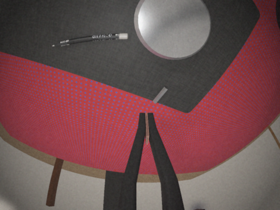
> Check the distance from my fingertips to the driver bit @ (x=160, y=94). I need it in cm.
6.1 centimeters
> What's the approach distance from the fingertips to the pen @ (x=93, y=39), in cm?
5.5 centimeters
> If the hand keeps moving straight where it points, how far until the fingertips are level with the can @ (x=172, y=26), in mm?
30 millimeters
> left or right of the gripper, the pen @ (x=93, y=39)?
left
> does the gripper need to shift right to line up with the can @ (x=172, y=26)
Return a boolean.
true
